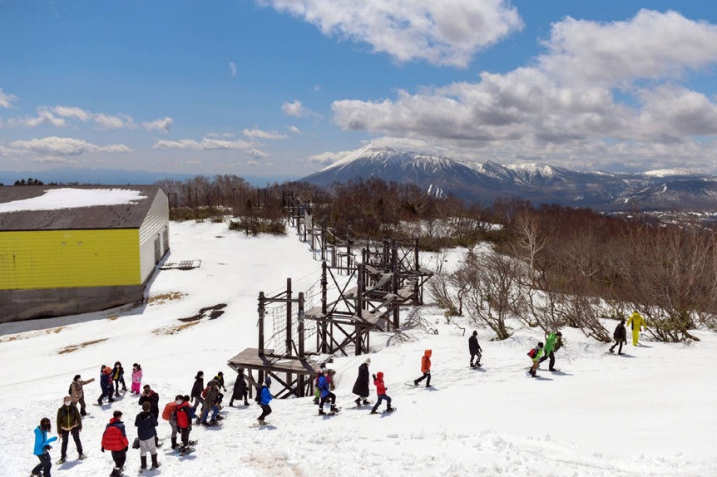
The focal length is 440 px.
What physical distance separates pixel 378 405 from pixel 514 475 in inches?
187

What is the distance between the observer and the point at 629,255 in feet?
96.7

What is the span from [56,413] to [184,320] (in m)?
12.6

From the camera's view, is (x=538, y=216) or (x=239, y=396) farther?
(x=538, y=216)

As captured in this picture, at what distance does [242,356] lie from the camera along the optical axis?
58.0 feet

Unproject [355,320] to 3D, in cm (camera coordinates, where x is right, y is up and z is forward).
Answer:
(-13, -384, 2051)

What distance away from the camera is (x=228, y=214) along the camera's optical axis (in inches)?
2314

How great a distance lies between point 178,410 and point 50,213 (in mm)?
26617

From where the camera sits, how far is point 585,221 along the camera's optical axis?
55568 millimetres

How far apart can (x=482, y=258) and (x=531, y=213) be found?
33576 mm

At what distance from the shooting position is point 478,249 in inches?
2041

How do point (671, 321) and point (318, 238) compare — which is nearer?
point (671, 321)

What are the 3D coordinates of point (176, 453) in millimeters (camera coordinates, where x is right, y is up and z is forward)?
(-4381, -5188, 10623)

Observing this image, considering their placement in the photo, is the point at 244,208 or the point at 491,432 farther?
the point at 244,208

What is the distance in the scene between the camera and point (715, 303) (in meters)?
18.3

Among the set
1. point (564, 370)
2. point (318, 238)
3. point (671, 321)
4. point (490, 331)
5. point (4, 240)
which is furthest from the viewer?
point (318, 238)

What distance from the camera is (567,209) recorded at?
70.9 meters

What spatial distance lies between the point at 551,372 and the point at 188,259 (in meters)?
31.4

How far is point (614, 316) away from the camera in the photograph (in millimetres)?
22023

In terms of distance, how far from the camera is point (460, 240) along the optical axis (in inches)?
2129

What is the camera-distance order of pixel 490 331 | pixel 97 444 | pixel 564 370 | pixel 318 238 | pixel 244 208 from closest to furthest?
pixel 97 444, pixel 564 370, pixel 490 331, pixel 318 238, pixel 244 208

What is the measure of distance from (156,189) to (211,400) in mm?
30207

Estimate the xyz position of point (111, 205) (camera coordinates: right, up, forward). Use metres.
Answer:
(-18.25, 2.44, 32.62)
